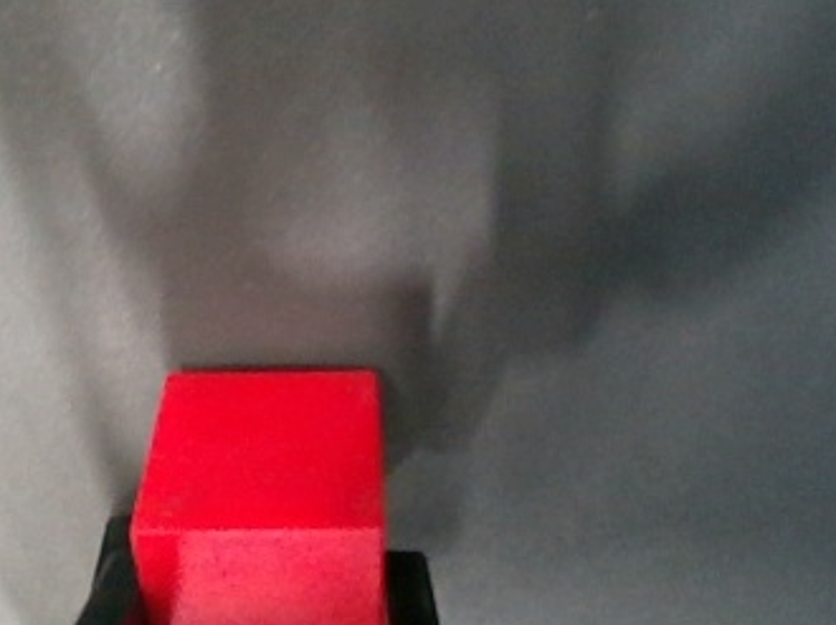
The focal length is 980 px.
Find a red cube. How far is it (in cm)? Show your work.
Location: (262, 527)
Endpoints: (133, 527), (383, 527)
Size in pixels = 383 − 133 = 250 px
Physical size ≈ 3.5 cm
Depth = focal length × physical size ÷ size in pixels = 980 × 3.5 ÷ 250 = 13.7 cm
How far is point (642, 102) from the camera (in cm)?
13.8
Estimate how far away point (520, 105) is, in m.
0.138
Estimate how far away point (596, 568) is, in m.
0.196
